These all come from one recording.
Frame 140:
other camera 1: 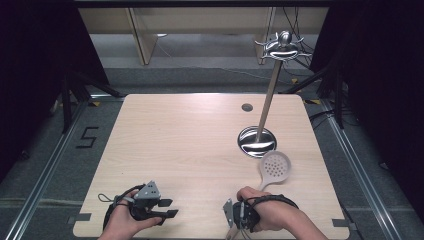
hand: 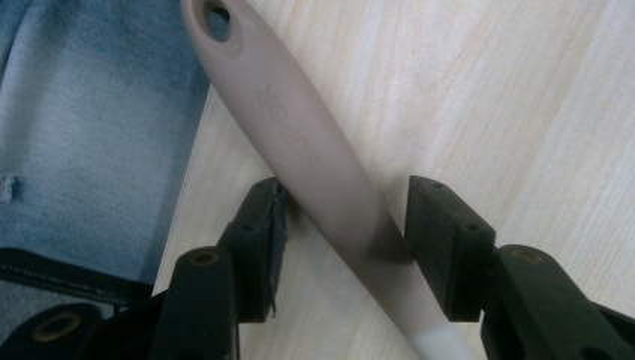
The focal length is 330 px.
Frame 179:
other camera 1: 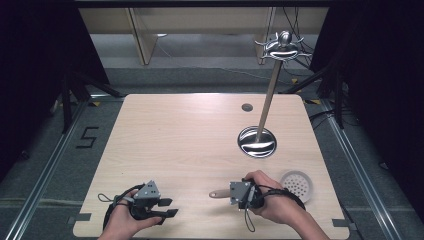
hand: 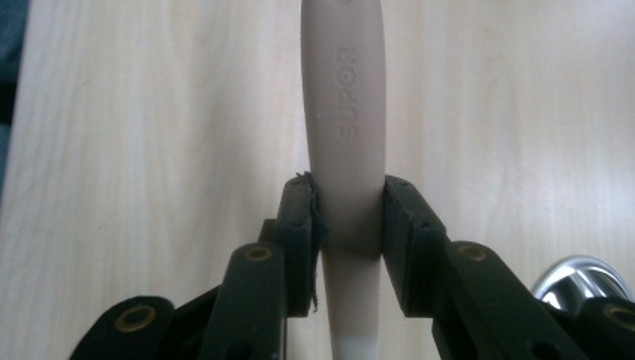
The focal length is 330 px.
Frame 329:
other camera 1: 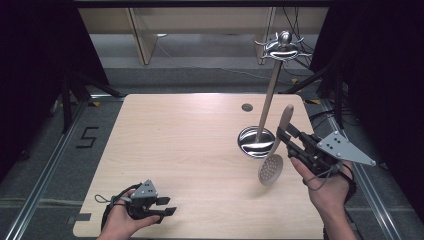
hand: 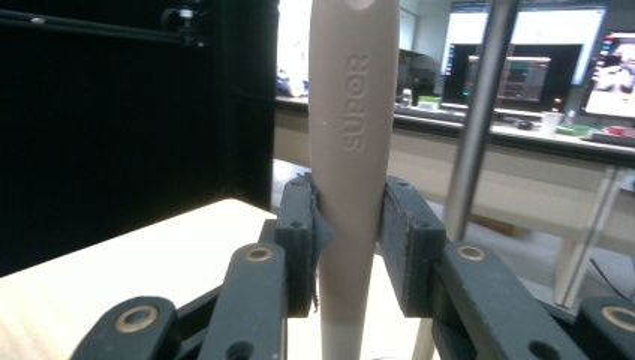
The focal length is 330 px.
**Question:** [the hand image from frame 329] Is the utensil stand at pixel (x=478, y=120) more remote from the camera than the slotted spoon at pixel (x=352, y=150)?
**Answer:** yes

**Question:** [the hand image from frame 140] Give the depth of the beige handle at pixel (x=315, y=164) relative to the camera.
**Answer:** 0.093 m

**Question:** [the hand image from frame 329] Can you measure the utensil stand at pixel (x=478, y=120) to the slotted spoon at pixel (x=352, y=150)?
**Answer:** 0.134 m

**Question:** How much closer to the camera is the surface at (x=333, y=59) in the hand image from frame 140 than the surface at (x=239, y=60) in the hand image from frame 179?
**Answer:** 0.066 m

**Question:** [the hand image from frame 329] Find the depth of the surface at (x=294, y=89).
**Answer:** 2.157 m

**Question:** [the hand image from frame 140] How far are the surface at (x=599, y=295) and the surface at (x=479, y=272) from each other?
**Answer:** 0.100 m

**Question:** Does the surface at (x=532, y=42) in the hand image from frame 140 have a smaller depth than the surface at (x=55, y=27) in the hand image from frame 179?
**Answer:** yes

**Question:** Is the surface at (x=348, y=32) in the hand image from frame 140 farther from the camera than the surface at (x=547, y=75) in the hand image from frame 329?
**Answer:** no

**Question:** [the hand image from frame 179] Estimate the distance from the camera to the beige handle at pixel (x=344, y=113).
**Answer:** 0.087 m

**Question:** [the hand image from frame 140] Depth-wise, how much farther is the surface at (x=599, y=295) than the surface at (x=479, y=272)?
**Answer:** 0.059 m

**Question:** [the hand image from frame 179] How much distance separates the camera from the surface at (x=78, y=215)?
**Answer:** 0.139 m

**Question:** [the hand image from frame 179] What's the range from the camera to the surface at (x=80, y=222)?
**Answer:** 0.139 m

